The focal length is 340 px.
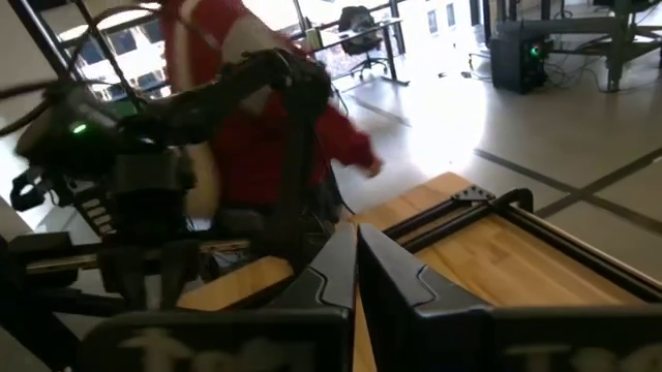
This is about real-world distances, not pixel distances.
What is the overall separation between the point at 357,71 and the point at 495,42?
190.9cm

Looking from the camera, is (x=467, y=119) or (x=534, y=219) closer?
(x=534, y=219)

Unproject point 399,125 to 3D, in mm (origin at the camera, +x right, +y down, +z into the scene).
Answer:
(703, -566, 3335)

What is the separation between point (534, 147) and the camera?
2.337 metres

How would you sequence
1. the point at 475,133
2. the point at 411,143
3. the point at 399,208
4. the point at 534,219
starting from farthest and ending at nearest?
the point at 411,143
the point at 475,133
the point at 399,208
the point at 534,219

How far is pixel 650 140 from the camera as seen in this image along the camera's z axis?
6.682ft

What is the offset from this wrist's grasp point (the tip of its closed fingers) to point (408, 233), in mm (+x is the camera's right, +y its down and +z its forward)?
(142, 78, 540)

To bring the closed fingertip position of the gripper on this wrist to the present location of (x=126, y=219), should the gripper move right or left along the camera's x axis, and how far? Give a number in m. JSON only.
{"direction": "left", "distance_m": 0.178}

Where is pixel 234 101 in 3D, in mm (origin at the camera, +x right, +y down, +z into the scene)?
(-123, -105, 437)

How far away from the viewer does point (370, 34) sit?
4.510 metres

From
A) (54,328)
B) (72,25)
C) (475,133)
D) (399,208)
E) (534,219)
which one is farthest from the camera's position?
(72,25)

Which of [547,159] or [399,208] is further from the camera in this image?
[547,159]

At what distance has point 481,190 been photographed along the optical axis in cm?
67.5

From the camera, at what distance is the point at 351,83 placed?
4.754m

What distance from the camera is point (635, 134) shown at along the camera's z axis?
212.7 cm

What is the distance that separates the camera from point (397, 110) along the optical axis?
370.3cm

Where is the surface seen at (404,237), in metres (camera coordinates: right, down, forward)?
(0.145, 0.104, 0.642)

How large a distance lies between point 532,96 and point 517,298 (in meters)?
3.141

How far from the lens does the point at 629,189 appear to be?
5.727ft

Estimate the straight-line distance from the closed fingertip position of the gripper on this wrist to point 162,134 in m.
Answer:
0.296

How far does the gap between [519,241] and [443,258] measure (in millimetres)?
130

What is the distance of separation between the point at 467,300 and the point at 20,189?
1.637 metres

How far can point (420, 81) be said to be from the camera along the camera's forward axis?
4392 millimetres

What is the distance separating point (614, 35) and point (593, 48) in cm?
26.6

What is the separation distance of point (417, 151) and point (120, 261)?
8.885 ft

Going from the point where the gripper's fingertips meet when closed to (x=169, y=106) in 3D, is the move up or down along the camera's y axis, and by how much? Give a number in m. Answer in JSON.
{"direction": "up", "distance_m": 0.098}

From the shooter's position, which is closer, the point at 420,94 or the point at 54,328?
the point at 54,328
